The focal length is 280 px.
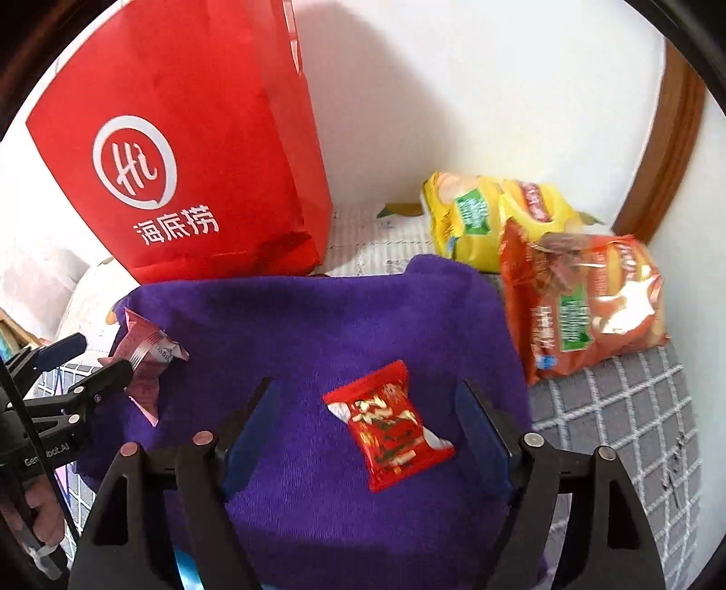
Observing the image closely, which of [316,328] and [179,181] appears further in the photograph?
[316,328]

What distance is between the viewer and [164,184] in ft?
0.462

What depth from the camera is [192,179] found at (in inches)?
5.63

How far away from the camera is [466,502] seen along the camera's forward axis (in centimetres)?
13.5

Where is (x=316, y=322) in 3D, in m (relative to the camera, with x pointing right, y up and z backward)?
(-0.040, -0.010, -0.207)

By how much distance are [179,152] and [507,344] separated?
23.8cm

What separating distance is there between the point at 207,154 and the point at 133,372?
0.544 feet

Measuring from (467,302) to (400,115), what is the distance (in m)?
0.197

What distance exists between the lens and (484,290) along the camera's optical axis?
0.575 feet

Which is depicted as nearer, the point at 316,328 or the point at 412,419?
the point at 412,419

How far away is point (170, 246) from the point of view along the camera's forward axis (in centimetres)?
19.5

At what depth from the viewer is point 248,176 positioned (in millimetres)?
150

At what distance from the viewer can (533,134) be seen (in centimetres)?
23.1

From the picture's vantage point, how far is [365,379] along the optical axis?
0.173 meters

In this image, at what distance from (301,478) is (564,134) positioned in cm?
42.8

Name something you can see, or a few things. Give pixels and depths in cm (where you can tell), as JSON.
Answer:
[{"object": "grey checked mat", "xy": [626, 409]}, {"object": "orange chip bag", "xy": [586, 300], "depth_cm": 15.5}, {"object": "pink packet", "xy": [149, 358], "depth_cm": 16.6}, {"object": "small red packet", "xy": [390, 436], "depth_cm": 14.9}, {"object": "yellow chip bag", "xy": [490, 218], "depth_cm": 20.6}]

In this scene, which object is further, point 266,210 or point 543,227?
point 543,227

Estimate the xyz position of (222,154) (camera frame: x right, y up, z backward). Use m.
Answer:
(-0.089, 0.093, -0.133)
